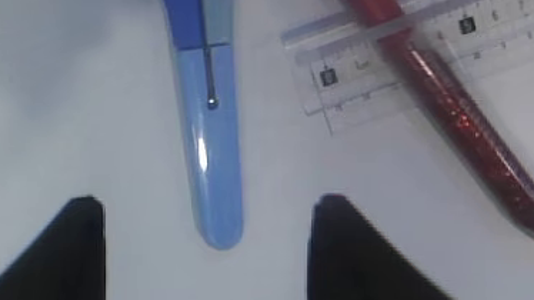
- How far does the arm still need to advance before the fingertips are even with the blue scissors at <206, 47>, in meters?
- 0.11 meters in the pointing direction.
